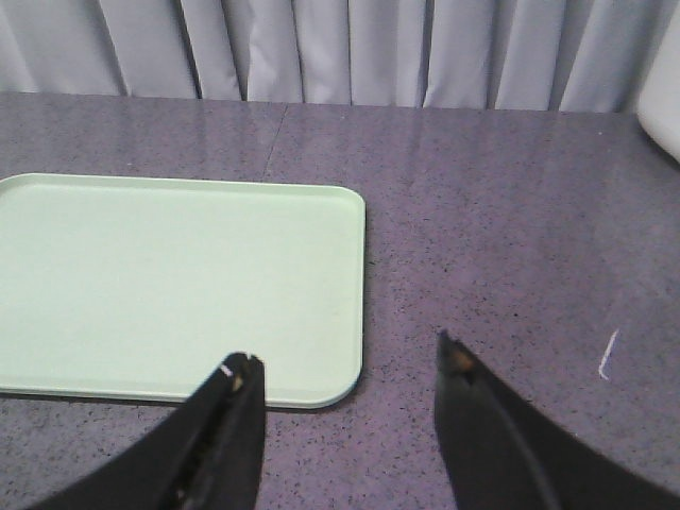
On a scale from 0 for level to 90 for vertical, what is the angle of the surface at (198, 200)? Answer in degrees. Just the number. 1
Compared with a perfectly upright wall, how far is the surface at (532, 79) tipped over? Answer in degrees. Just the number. 4
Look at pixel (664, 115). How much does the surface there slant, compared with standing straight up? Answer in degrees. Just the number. 1
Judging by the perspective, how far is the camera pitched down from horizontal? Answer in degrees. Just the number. 38
